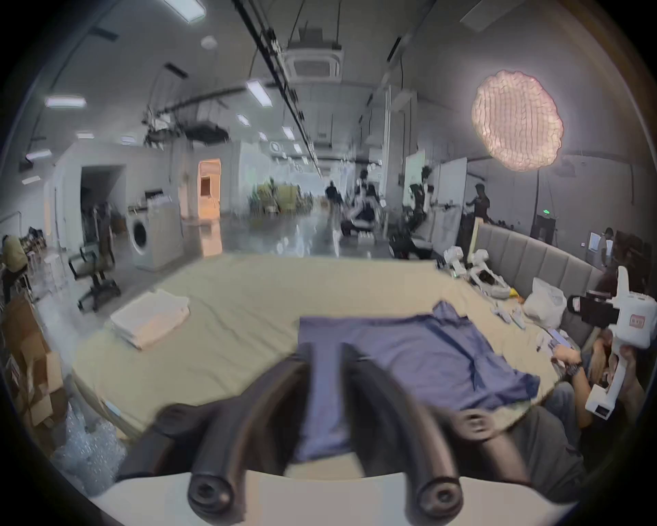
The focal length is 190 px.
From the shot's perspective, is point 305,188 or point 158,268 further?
point 305,188

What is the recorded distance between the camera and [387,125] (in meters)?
5.235

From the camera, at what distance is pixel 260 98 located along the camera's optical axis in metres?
3.352

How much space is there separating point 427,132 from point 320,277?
843.3cm

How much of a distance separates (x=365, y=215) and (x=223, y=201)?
5404 millimetres

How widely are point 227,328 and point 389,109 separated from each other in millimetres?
5690

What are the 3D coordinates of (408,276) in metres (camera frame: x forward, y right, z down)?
(1.016, 0.438, 0.071)

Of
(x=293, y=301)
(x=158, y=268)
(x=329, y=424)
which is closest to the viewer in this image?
(x=329, y=424)

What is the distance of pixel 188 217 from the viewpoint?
243.01 inches

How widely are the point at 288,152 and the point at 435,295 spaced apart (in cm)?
776.5

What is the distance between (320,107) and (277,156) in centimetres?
280.3

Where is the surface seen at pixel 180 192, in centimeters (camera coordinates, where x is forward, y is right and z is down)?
(561.5, -564.2, -270.6)

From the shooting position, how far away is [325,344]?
49.2cm

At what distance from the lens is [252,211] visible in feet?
22.388

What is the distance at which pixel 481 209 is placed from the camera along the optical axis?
3465 mm

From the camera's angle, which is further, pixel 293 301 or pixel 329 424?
pixel 293 301

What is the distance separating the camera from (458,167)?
2.446m

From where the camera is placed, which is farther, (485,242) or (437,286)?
(485,242)

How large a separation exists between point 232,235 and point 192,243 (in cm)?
97.5

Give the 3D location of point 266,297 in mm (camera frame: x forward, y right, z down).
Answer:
(703, -235, 128)

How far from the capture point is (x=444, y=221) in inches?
119.97

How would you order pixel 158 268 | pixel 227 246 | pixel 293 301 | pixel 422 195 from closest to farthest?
pixel 293 301
pixel 158 268
pixel 422 195
pixel 227 246

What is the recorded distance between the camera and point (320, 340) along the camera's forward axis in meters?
0.504
